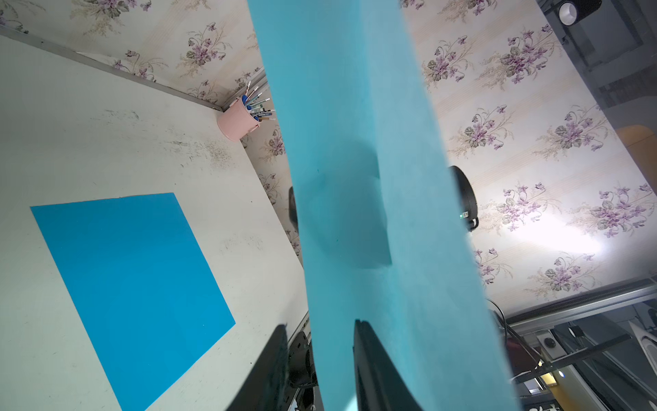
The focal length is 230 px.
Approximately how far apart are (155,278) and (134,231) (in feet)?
0.284

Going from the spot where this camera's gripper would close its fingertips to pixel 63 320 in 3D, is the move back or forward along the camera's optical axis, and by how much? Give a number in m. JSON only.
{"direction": "forward", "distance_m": 0.193}

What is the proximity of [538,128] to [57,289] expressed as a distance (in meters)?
1.039

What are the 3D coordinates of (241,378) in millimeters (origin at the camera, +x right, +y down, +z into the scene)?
(-163, 324, 451)

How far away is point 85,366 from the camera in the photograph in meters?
0.287

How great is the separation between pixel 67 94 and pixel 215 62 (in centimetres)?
37.6

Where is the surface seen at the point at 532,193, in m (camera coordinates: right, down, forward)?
(0.589, -0.024, 0.652)

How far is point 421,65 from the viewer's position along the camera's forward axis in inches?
28.05

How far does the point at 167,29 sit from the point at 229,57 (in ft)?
0.595

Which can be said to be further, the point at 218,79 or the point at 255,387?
the point at 218,79

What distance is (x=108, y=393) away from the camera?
0.294 meters

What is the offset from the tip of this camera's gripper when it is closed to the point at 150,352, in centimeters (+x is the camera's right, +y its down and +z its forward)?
(-26.4, 16.2, 25.3)

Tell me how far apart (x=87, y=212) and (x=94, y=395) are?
0.776 ft

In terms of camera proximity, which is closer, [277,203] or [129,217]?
[129,217]

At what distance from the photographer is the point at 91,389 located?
0.283 metres

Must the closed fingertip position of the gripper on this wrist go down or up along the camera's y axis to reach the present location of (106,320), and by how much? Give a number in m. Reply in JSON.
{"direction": "down", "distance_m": 0.104}

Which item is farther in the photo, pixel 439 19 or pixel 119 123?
pixel 439 19

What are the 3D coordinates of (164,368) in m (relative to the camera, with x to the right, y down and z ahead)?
(-0.246, 0.238, 0.354)

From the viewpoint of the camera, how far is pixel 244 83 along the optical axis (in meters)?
0.833

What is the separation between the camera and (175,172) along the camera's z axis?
53.3 centimetres

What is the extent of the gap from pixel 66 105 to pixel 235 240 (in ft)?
1.273

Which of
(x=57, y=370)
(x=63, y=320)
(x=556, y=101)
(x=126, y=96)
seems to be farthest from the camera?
(x=556, y=101)

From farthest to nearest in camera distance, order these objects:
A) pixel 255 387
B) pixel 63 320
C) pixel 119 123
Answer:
pixel 119 123, pixel 63 320, pixel 255 387

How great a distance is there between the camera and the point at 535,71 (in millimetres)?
629

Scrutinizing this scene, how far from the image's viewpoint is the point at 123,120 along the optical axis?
0.480 metres

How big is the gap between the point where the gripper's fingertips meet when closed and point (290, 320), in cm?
61.4

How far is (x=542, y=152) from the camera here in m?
0.638
